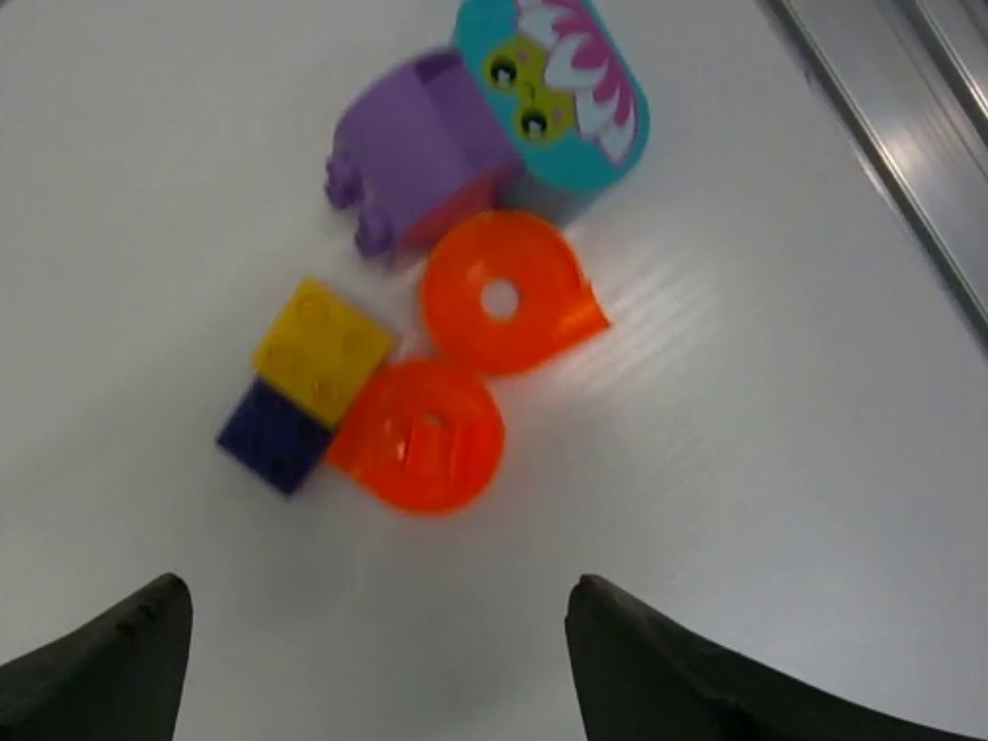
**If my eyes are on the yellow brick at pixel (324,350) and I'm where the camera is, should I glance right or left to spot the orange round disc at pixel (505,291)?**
right

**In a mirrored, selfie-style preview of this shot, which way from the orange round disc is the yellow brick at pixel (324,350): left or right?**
right

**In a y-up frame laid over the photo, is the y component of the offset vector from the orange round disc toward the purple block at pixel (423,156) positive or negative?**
positive

